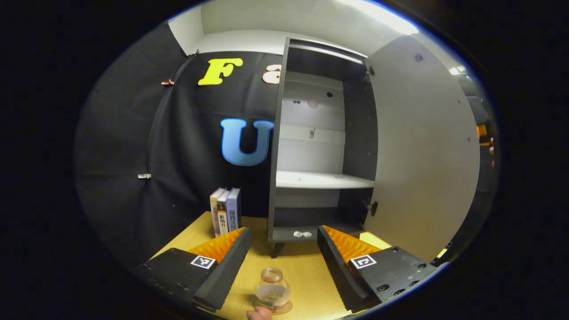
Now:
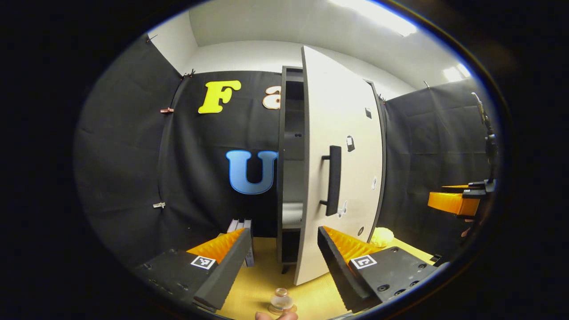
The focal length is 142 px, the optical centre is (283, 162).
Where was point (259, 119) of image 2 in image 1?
[257, 92]
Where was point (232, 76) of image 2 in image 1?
[235, 55]
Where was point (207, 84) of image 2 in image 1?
[210, 61]
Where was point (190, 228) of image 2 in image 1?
[175, 205]
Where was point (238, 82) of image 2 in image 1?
[240, 60]
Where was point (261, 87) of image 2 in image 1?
[262, 65]
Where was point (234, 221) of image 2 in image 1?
[220, 189]
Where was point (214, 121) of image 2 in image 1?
[212, 92]
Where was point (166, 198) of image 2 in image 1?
[153, 169]
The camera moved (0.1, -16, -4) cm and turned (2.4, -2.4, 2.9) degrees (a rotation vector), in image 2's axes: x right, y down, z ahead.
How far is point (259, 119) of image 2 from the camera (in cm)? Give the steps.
In image 1: (257, 92)
Lens distortion: too large to triangulate
Estimated depth ≈ 88.0 cm
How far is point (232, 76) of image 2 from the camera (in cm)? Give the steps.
In image 1: (235, 55)
Lens distortion: too large to triangulate
Estimated depth ≈ 85.4 cm
